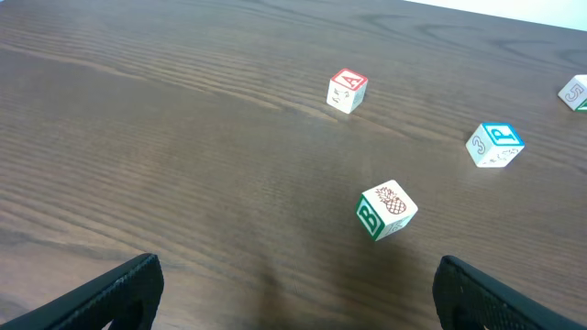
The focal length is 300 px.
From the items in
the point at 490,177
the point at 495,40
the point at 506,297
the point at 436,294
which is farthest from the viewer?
the point at 495,40

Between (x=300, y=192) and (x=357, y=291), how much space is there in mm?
89

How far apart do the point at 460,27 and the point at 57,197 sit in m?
0.559

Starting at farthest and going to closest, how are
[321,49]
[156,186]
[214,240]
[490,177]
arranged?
[321,49] > [490,177] > [156,186] > [214,240]

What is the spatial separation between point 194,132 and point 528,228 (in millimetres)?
305

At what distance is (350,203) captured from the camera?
0.813ft

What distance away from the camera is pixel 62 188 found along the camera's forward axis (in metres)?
0.239

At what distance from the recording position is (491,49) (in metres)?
0.426

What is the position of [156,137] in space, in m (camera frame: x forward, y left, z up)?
(0.279, 0.131, 0.026)

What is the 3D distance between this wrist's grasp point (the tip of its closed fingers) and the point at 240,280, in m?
0.123

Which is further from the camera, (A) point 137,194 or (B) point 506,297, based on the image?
(A) point 137,194

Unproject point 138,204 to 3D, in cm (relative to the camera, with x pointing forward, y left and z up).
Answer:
(23.4, 12.5, -3.1)

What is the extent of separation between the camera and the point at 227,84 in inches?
13.21

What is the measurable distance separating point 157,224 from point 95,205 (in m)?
0.053

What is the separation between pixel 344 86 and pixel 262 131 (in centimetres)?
9.3

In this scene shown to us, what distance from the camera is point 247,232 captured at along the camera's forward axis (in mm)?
226

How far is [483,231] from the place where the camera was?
23.9 cm

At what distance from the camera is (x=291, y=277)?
0.679 ft

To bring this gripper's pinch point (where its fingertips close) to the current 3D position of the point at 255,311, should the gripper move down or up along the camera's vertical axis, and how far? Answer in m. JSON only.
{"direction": "down", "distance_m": 0.061}

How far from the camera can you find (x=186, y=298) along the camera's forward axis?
0.637 feet

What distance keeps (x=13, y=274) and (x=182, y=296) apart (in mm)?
114

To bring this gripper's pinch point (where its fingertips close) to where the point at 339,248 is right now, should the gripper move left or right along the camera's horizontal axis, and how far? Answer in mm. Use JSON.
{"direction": "right", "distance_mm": 34}

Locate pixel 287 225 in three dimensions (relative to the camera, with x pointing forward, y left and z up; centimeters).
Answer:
(23.2, 0.7, -4.6)

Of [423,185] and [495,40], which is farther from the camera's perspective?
[495,40]

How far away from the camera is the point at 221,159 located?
0.879 feet

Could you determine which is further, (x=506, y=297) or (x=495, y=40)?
(x=495, y=40)

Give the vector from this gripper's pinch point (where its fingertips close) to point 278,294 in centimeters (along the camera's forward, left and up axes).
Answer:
(10.4, 1.1, -5.3)
